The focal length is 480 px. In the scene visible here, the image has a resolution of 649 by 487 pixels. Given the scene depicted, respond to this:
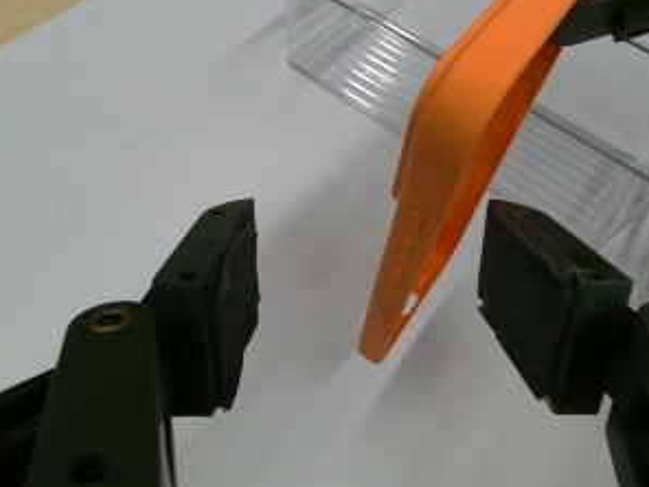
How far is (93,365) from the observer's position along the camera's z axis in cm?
6.5

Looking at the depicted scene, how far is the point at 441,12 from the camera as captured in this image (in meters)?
0.39

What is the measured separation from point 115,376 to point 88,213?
25.4 cm

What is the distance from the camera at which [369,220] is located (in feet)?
0.97

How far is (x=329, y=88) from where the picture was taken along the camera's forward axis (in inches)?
13.52

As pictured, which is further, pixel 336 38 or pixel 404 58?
pixel 336 38

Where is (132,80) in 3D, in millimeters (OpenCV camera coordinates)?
(-135, -116, 338)

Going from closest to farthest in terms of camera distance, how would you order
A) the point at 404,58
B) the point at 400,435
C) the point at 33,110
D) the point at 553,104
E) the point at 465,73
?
the point at 465,73 → the point at 400,435 → the point at 404,58 → the point at 33,110 → the point at 553,104

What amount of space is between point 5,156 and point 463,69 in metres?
0.31

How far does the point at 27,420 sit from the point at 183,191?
242 mm

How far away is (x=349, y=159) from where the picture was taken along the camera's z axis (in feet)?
1.04

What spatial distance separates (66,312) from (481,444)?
0.23m

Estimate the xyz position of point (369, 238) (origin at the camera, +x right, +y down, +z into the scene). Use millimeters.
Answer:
(28, -3, 289)

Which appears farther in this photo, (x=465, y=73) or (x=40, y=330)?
(x=40, y=330)

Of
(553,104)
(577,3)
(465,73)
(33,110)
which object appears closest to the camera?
(465,73)

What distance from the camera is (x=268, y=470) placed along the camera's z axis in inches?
8.97

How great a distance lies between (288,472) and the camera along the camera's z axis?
22.8cm

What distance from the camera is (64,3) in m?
0.40

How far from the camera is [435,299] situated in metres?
0.27

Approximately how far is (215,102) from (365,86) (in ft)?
0.35

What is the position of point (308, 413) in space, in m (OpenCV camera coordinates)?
(-0.008, 0.086, 0.241)

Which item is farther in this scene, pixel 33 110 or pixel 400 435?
pixel 33 110

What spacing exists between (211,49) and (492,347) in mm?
286
